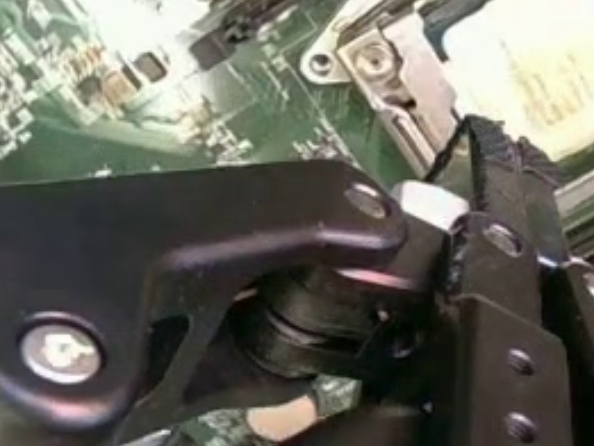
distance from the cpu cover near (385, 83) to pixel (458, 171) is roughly 6.4cm
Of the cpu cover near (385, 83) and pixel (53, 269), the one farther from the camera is the cpu cover near (385, 83).
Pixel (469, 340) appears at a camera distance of 9.1cm.
